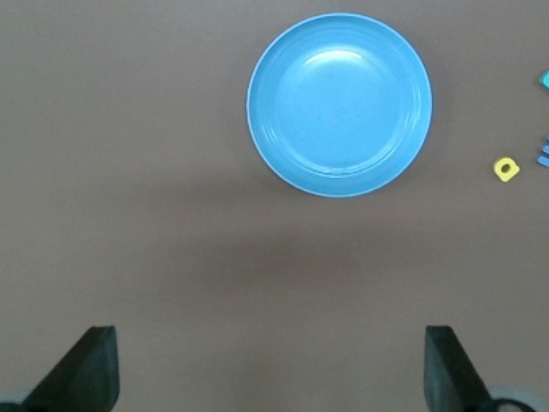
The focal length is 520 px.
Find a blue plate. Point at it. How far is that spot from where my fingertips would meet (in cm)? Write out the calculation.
Where the fingertips would meet: at (272, 337), depth ≈ 16.4 cm
Blue plate: at (338, 93), depth ≈ 57.1 cm
Ahead = object depth - fingertip depth = 57.1 - 16.4 = 40.7 cm
Right of the fingertips ≈ 4.6 cm
Down from the fingertips ≈ -11.4 cm
Distance = sqrt(ahead^2 + right^2 + down^2) = sqrt(40.7^2 + 4.6^2 + (-11.4)^2) = 42.5 cm
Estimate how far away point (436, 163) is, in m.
0.59
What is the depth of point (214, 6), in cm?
56.0
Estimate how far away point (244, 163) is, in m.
0.59
